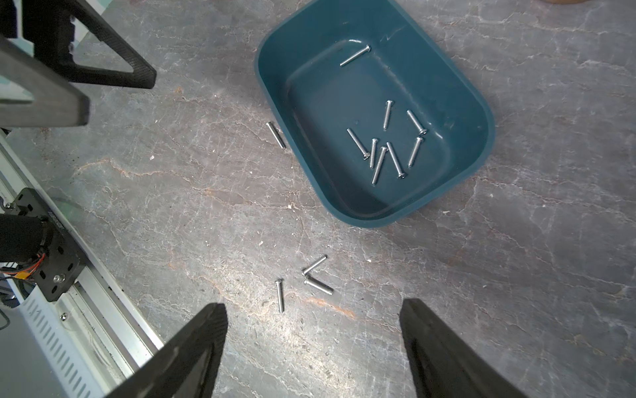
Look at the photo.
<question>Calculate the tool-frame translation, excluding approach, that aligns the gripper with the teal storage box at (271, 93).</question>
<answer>left 2.0 in, then up 2.7 in</answer>
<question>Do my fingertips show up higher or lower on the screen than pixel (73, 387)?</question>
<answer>higher</answer>
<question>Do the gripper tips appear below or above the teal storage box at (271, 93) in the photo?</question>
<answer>below</answer>
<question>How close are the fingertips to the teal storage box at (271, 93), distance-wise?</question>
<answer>9.3 in</answer>
